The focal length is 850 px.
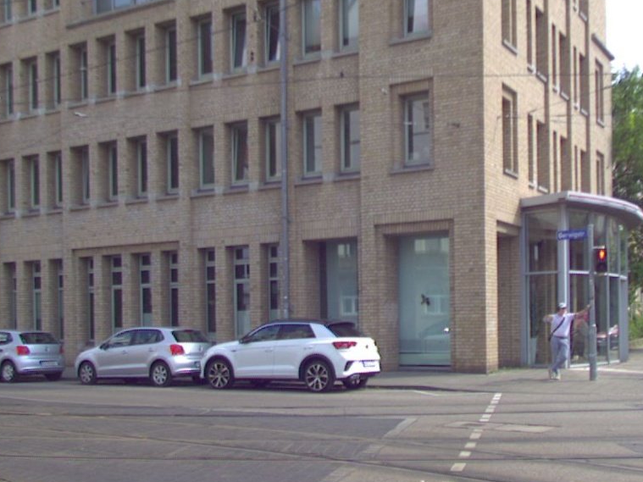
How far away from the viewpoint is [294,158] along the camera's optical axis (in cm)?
2382

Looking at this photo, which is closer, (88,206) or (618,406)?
(618,406)

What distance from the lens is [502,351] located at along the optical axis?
906 inches

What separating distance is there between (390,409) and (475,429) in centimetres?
303

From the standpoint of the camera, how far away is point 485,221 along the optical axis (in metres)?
20.6

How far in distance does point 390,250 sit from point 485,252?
2.95m

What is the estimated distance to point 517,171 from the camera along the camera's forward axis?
22.9 metres

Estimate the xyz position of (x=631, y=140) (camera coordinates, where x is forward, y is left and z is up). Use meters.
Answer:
(32.43, -11.85, 3.70)

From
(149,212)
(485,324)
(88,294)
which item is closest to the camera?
(485,324)

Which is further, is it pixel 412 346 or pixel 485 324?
pixel 412 346

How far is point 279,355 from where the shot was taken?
1802cm

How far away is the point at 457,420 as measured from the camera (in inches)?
474

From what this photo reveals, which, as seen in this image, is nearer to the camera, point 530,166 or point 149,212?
point 530,166

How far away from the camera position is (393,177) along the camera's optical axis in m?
22.0

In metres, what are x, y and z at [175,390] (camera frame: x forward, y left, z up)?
(18.81, 3.26, -3.26)

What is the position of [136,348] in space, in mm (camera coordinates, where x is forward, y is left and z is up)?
(20386, 4449, -2532)

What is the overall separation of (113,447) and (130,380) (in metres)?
12.8

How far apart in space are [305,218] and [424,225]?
3.62 metres

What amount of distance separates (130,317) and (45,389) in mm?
6725

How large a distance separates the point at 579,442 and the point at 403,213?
12262 mm

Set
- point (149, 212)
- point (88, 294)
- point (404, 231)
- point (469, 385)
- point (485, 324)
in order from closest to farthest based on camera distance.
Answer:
point (469, 385) < point (485, 324) < point (404, 231) < point (149, 212) < point (88, 294)

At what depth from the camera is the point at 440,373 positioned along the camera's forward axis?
2100cm

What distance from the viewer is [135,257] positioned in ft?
88.7
